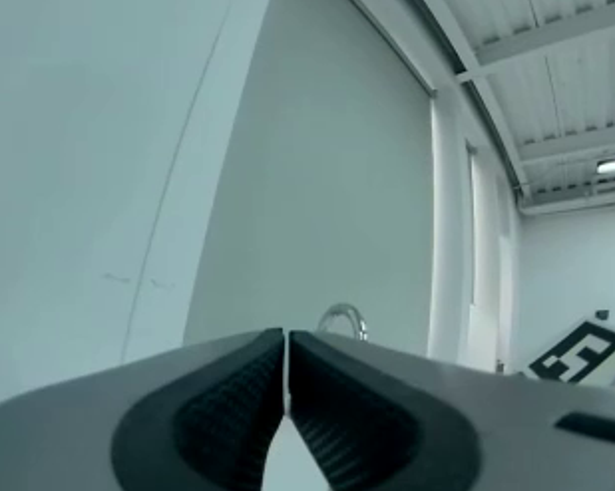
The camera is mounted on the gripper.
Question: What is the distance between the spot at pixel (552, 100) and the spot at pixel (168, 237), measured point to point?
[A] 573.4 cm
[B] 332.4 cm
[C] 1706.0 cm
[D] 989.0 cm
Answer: B

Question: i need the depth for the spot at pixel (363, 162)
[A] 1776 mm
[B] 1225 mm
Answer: B

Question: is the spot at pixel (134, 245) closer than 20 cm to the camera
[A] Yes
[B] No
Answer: B

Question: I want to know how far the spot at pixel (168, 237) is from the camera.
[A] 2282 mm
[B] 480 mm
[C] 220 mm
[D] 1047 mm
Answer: B

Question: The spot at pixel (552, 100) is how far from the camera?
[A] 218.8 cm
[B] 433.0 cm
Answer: A

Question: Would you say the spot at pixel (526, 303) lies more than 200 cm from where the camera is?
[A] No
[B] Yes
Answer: B

